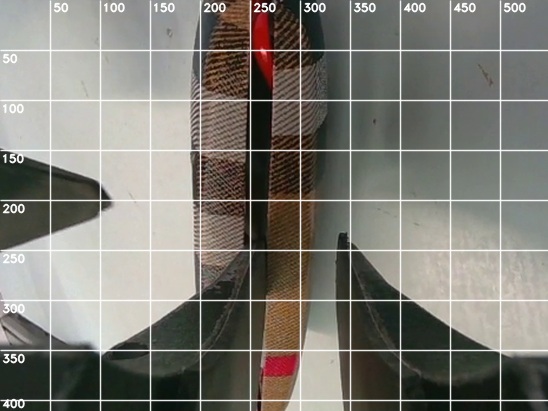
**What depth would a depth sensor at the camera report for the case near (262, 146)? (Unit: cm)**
12.7

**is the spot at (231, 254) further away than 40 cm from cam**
No.

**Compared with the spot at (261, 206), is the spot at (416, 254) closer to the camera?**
No.

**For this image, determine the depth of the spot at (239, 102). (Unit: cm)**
12.2

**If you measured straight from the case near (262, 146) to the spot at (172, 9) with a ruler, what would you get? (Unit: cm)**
12.0

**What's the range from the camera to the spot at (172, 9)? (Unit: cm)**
21.7

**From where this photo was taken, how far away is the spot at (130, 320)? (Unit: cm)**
38.5

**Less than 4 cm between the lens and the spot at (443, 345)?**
No.

